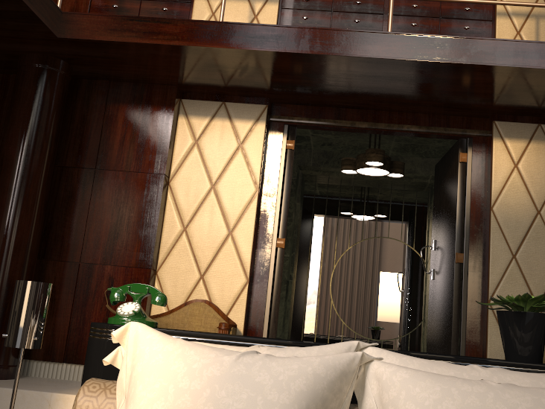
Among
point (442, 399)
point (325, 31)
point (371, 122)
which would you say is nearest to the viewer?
point (442, 399)

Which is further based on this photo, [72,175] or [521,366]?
[72,175]

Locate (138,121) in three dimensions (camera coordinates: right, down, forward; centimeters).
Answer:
(-88, -55, 438)

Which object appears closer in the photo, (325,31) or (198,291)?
(325,31)

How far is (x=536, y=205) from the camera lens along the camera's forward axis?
4117 mm

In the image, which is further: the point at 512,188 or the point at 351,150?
the point at 351,150

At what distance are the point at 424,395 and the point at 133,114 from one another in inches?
139

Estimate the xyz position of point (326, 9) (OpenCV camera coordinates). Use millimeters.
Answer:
(378, -1370, 4573)

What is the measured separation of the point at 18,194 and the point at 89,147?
0.59 metres

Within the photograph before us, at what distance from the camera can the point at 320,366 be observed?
1284 mm

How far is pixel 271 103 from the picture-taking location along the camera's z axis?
4.55 metres

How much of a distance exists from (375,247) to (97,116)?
2854mm

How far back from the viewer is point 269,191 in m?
4.44

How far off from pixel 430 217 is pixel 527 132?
1.88 meters

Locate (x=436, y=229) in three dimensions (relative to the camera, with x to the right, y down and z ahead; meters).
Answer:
(1.23, 0.19, 4.90)

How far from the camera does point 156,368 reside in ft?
4.19

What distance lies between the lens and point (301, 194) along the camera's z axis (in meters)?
6.07

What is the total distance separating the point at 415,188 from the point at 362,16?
2107 mm

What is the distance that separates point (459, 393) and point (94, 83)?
3.77m

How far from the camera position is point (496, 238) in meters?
4.10

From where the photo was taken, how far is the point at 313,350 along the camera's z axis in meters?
1.70

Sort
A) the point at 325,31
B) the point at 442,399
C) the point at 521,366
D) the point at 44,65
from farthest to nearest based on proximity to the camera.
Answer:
the point at 44,65, the point at 325,31, the point at 521,366, the point at 442,399

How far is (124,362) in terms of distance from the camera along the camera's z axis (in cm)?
138
